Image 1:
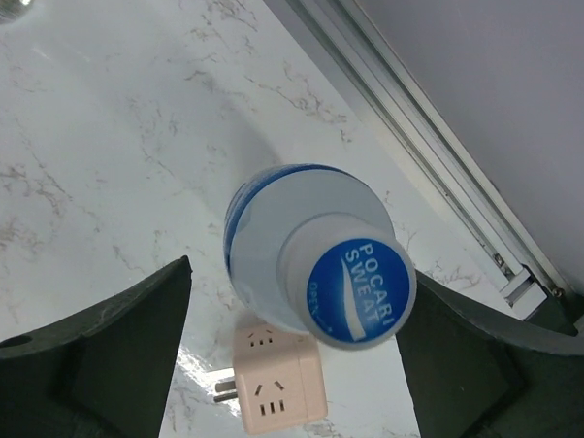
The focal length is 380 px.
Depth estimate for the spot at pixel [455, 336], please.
approx. 8.7 centimeters
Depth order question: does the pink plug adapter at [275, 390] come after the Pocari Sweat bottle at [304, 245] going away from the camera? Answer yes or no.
yes
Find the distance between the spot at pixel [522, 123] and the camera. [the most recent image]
approx. 26.3 centimeters
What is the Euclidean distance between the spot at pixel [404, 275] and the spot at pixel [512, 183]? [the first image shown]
approx. 28.9 centimeters
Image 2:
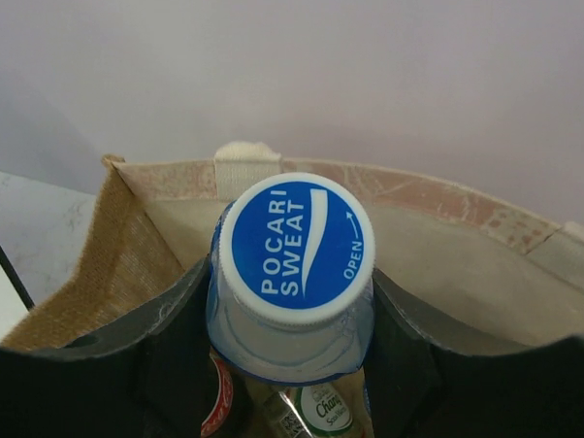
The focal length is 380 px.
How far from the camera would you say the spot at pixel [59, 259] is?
approx. 47.5 centimeters
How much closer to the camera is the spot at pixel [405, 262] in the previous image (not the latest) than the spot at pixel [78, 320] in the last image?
9.1 centimeters
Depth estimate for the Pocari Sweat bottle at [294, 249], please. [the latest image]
approx. 9.2 centimeters
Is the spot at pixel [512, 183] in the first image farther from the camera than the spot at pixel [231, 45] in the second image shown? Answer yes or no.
yes
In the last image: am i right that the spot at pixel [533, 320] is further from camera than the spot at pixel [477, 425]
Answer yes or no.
yes
